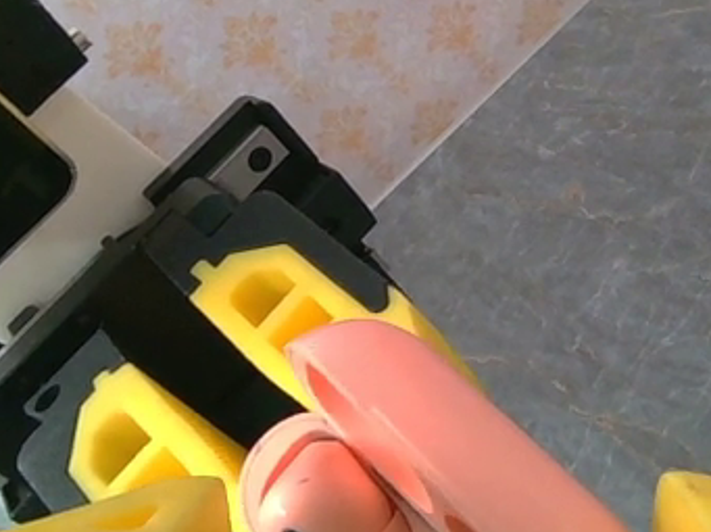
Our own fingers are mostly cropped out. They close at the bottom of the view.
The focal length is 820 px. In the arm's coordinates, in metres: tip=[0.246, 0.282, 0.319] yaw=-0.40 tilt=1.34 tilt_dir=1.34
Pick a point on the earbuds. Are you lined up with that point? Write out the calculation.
Earbuds: pixel (328, 516)
Where the gripper would land if lowered vertically: (439, 512)
Offset right in the image ≈ -0.018 m
Offset up in the image ≈ 0.006 m
Image right, in the arm's axes = (cos(yaw), sin(yaw)) = (cos(-0.40), sin(-0.40)) = (0.921, -0.389)
Image up, in the arm's axes = (-sin(yaw), cos(yaw)) = (0.389, 0.921)
Move = offset right × image right + offset up × image up = -0.018 × (0.921, -0.389) + 0.006 × (0.389, 0.921) = (-0.014, 0.013) m
New position = tip + move = (0.246, 0.282) + (-0.014, 0.013) = (0.232, 0.295) m
Length of the move = √((-0.014)² + 0.013²) = 0.019 m
Lined up (within 0.02 m)? 0.019 < 0.02, so yes
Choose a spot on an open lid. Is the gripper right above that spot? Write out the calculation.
Open lid: pixel (491, 474)
Where the gripper would land if lowered vertically: (439, 512)
Offset right in the image ≈ 0.007 m
Offset up in the image ≈ 0.003 m
Image right, in the arm's axes = (cos(yaw), sin(yaw)) = (cos(-0.40), sin(-0.40)) = (0.921, -0.389)
Image up, in the arm's axes = (-sin(yaw), cos(yaw)) = (0.389, 0.921)
Move = offset right × image right + offset up × image up = 0.007 × (0.921, -0.389) + 0.003 × (0.389, 0.921) = (0.008, 0.000) m
New position = tip + move = (0.246, 0.282) + (0.008, 0.000) = (0.254, 0.282) m
Length of the move = √(0.008² + 0.000²) = 0.008 m
Lined up (within 0.02 m)? 0.008 < 0.02, so yes
